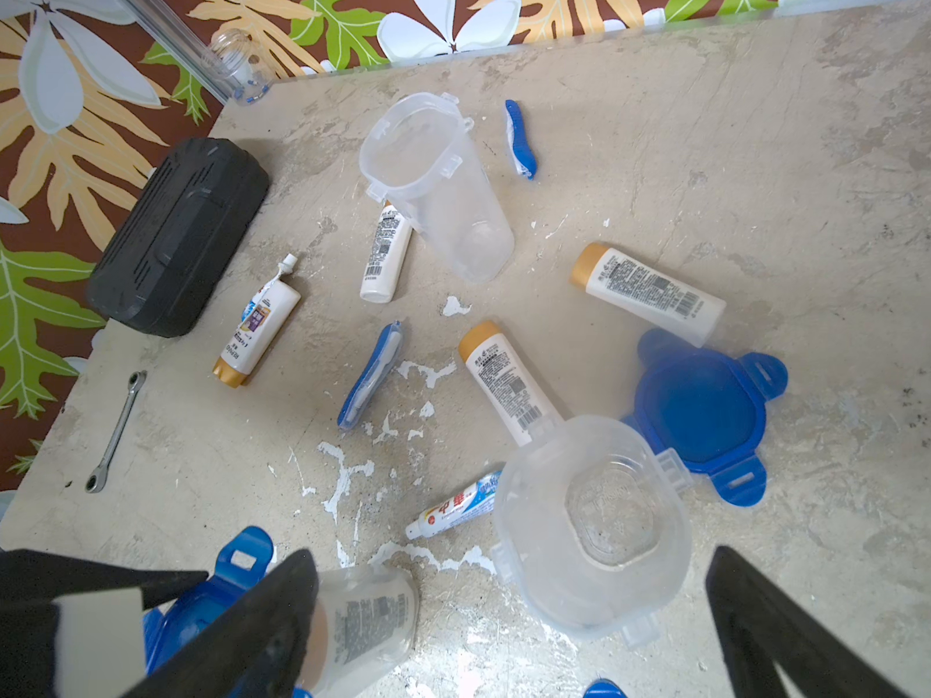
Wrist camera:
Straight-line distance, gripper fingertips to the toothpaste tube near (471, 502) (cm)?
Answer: 22.2 centimetres from the fingertips.
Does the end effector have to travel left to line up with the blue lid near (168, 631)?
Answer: yes
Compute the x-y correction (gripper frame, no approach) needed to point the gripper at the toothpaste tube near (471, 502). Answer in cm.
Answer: Go 3.1 centimetres left and 15.0 centimetres down.
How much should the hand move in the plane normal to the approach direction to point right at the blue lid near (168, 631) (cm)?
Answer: Move the gripper 17.2 centimetres left and 12.0 centimetres down.
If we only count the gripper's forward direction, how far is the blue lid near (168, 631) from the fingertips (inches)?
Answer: 2.1 inches ahead.
